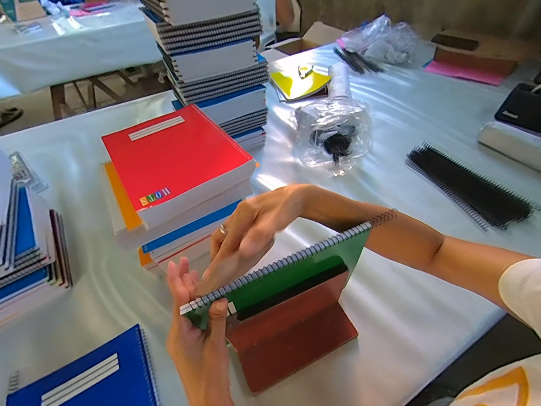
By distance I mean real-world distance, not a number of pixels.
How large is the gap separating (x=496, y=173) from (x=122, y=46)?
2.710 metres

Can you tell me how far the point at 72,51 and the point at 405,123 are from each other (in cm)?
265.6

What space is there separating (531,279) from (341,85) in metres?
0.881

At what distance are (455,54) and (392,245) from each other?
4.095ft

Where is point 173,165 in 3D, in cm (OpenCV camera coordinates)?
(-17.4, -6.8, 43.8)

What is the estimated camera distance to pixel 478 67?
109.1 centimetres

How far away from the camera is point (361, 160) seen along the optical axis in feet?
2.351

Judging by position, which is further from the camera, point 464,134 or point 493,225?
point 464,134

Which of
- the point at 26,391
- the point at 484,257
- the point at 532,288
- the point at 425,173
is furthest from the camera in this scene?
the point at 425,173

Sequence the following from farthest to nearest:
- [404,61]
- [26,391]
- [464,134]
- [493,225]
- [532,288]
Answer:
[404,61] > [464,134] > [493,225] > [26,391] > [532,288]

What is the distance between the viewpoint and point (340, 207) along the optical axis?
323mm

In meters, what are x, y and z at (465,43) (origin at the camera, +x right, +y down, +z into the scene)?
(0.985, -0.806, 1.233)

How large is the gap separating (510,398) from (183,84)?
771 millimetres

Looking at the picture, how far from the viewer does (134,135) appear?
1.610 feet

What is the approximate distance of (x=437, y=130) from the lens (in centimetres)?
81.7

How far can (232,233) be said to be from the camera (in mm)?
274

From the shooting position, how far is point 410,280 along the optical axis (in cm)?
48.0

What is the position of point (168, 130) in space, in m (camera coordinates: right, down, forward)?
(-0.214, -0.151, 0.508)

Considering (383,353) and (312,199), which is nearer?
(312,199)

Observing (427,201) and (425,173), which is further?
(425,173)

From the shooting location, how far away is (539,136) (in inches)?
27.97

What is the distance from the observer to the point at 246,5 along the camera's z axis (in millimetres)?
580

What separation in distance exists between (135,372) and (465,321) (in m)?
0.579
